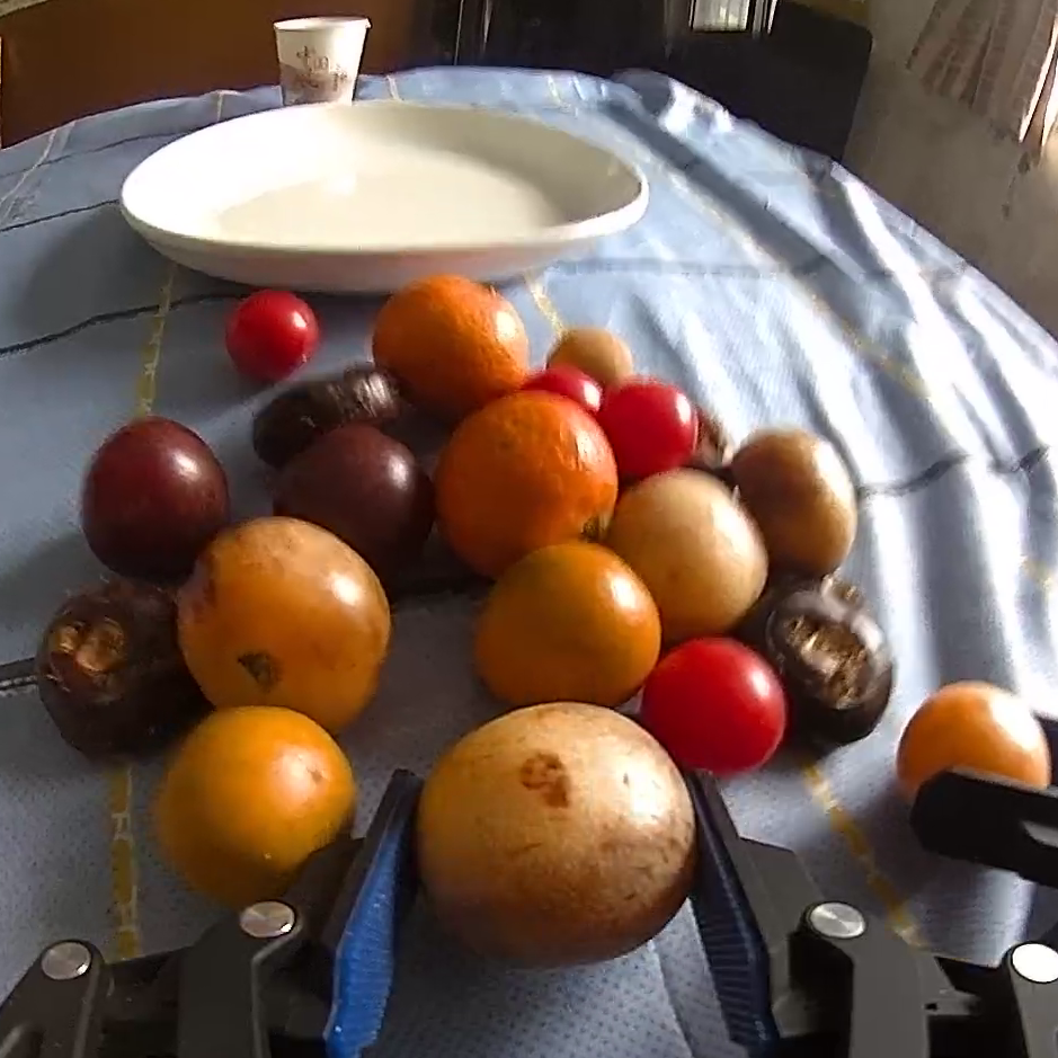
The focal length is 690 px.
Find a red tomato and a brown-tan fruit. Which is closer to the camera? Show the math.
Red tomato: at (716, 702), depth ≈ 13.6 cm
Brown-tan fruit: at (556, 835), depth ≈ 9.4 cm
Compare the depths: 9.4 < 13.6
Answer: brown-tan fruit
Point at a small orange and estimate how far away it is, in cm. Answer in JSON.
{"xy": [254, 801], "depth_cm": 10.4}
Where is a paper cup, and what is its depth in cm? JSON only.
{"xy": [321, 63], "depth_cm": 37.2}
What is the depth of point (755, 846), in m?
0.095
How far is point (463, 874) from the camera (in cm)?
9.5
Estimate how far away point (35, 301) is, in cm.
23.1
